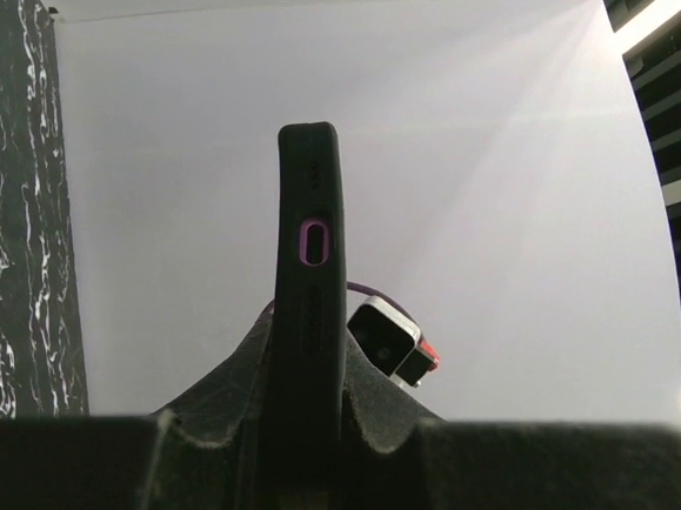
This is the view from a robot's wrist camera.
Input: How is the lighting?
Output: Bright light comes from the top right, while the foreground is dark and shadowy.
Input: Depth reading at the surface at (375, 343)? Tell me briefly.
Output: The surface at (375, 343) sits about 31.6 centimeters away.
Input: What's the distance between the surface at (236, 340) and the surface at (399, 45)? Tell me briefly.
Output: Approximately 55.5 centimeters.
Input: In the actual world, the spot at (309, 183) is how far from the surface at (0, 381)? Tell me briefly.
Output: 49.5 centimeters or so.
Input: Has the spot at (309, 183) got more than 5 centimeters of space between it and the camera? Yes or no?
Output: yes
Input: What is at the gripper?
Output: A tall dark object with a purple-rimmed slot appears to be between the gripper's fingers.
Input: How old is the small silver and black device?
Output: I can't tell its age from a photo.
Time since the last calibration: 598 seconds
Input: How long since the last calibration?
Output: 598 seconds
